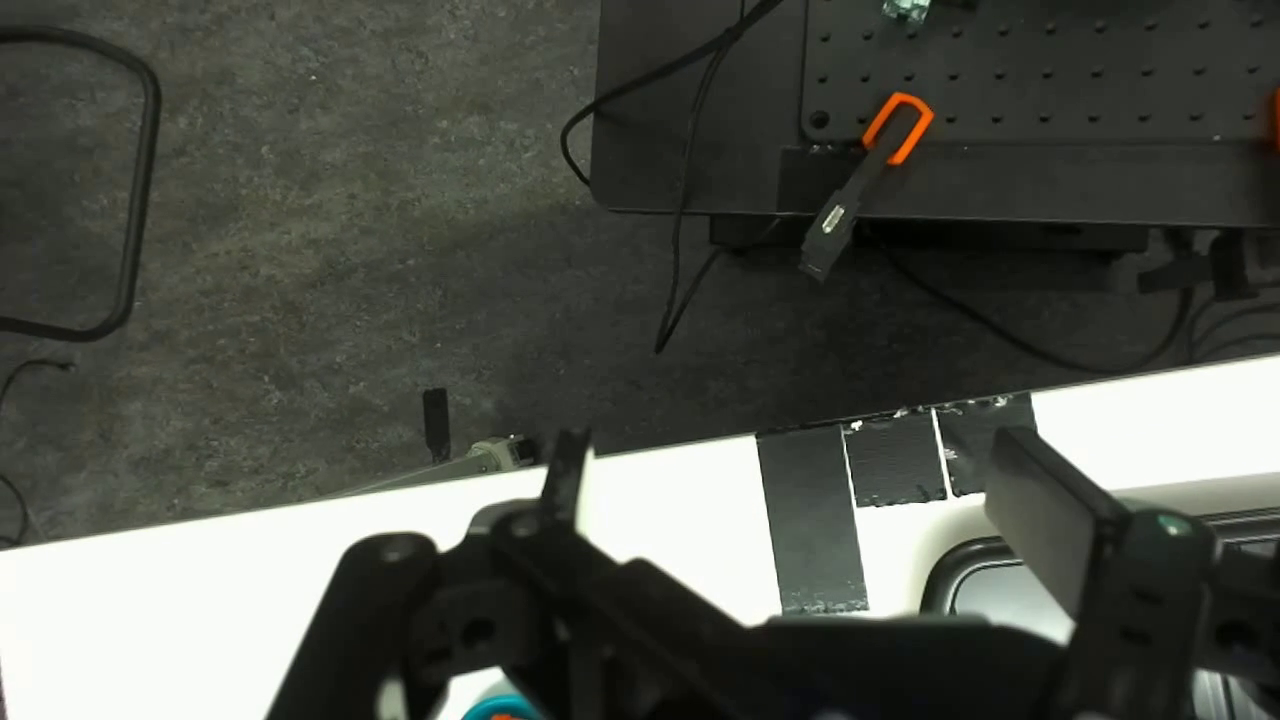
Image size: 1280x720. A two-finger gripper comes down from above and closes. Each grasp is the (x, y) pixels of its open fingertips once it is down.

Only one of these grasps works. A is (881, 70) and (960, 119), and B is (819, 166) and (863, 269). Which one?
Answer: B

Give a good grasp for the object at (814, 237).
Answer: [[838, 168], [883, 198]]

